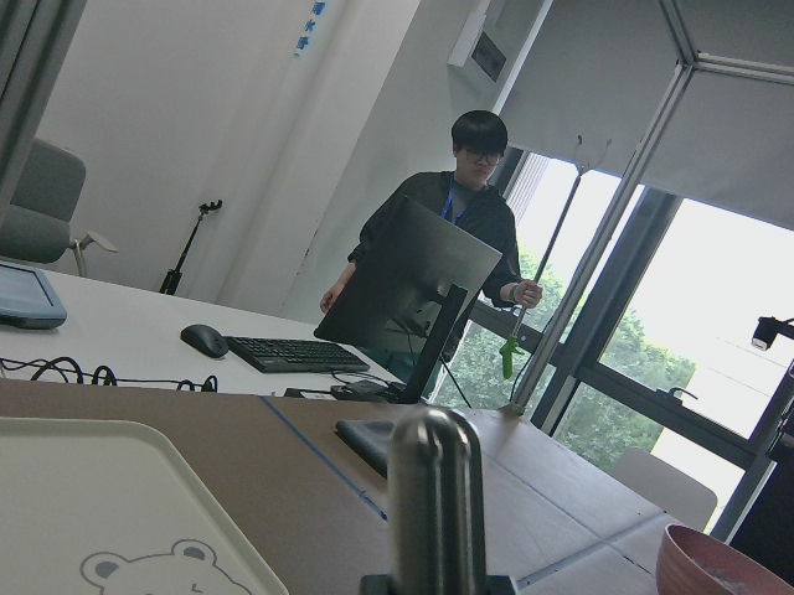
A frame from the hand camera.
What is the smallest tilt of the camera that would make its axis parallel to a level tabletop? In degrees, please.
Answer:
7°
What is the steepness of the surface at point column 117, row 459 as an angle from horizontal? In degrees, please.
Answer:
1°
